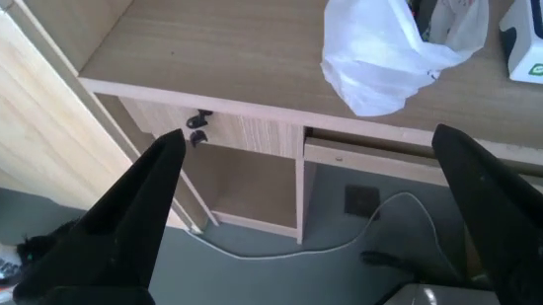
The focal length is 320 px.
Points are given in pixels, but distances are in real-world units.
Measure the spot at (488,173) to the spot at (122,35), straight line.
540 millimetres.
how far away is the spot at (488,173) from the camera in this shot
96 millimetres.
How far away does the spot at (491,175) sit from the point where this was shot?
95 millimetres.
Between the spot at (350,249) and the spot at (458,13), which is at greater depth?
The spot at (350,249).
how far apart the spot at (81,27) and the spot at (230,6)
224 millimetres.
how much further back is the spot at (230,6) compared to the spot at (81,27)
73 millimetres.
What is the depth value of the spot at (122,35)?
503 millimetres.
